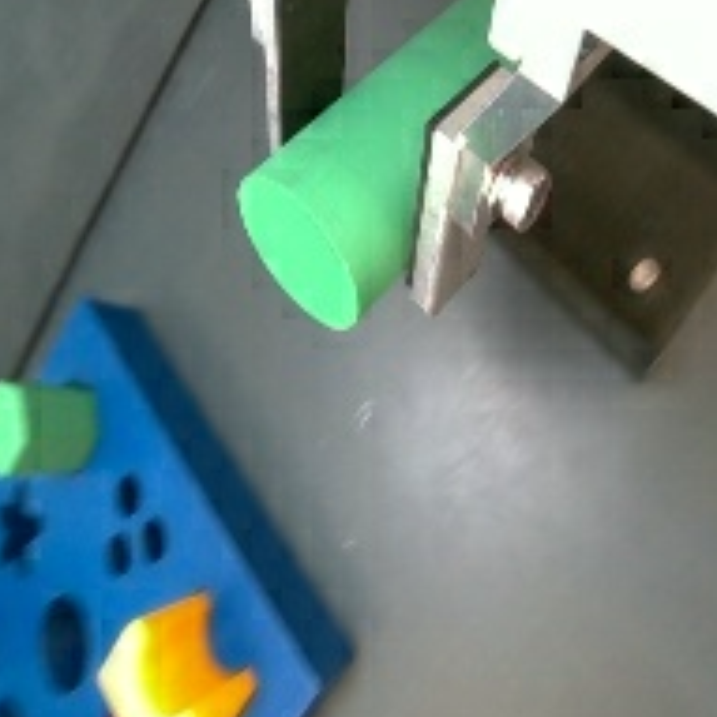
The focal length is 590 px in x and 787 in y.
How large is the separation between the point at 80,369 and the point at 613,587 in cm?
31.2

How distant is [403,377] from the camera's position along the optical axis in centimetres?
33.2

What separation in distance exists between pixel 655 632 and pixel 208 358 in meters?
0.273

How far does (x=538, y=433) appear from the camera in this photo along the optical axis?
304 mm

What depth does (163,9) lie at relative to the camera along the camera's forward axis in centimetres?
38.8

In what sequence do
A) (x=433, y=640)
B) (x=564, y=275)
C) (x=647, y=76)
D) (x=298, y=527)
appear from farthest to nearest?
(x=298, y=527), (x=433, y=640), (x=647, y=76), (x=564, y=275)

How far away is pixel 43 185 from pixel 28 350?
103 mm

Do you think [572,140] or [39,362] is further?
[39,362]

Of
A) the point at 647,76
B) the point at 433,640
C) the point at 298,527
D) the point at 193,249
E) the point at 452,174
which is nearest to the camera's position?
the point at 452,174

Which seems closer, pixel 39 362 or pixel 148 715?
pixel 148 715

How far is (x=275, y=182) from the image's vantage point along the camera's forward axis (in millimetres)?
131

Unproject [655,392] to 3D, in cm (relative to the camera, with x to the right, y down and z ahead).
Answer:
(14.1, 1.2, 28.6)

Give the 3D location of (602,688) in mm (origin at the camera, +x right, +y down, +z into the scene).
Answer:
(115, 117, 287)

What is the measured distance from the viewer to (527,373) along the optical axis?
0.308 meters

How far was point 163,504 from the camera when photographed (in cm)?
32.8

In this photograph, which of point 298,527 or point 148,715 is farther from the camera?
point 298,527

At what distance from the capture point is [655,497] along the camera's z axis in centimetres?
28.3

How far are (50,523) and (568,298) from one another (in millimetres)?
317

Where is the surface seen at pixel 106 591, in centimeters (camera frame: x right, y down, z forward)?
(-14.7, 10.2, 34.0)

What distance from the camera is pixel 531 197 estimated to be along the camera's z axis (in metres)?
0.111

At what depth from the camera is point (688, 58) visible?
0.066m

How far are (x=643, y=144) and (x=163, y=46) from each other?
0.307 meters

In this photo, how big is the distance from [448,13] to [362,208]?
0.066m
